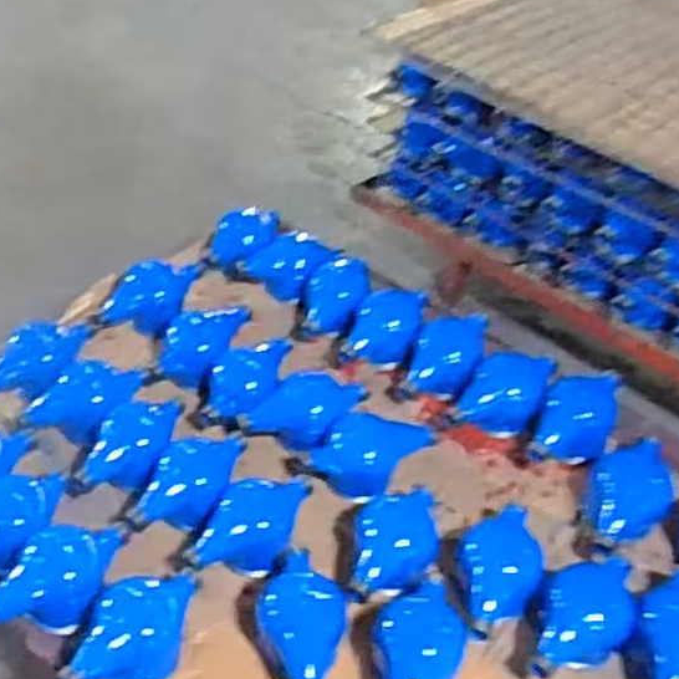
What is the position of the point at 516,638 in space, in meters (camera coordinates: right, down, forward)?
(0.186, 0.316, 0.941)

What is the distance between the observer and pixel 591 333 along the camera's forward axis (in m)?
1.474

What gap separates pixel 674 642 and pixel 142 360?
75.3 cm

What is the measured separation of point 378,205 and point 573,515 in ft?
2.472

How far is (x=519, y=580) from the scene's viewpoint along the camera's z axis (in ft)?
3.086

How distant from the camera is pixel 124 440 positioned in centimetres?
102.1

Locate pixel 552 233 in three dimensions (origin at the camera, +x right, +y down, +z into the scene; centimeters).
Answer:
(33.2, -16.6, 143.6)

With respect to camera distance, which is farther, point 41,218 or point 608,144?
point 41,218

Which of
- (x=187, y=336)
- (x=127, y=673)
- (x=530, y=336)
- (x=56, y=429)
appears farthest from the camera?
(x=530, y=336)

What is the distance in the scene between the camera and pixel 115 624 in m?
0.798

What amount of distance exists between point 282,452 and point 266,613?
0.885 feet

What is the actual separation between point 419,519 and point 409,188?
755 millimetres

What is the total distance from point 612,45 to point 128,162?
3.191 ft

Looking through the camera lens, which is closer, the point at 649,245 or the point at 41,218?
the point at 649,245

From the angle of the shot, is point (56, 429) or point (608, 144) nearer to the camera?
point (56, 429)

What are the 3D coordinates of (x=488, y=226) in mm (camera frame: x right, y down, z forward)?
(246, -188, 1521)

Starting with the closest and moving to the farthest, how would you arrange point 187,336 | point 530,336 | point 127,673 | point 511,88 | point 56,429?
1. point 127,673
2. point 56,429
3. point 187,336
4. point 511,88
5. point 530,336

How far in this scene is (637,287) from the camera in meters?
1.357

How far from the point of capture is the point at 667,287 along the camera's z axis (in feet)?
4.365

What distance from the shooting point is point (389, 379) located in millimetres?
1236

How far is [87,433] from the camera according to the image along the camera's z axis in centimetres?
107.2

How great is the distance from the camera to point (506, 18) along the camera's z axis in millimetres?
1509

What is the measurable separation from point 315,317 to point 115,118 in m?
0.988
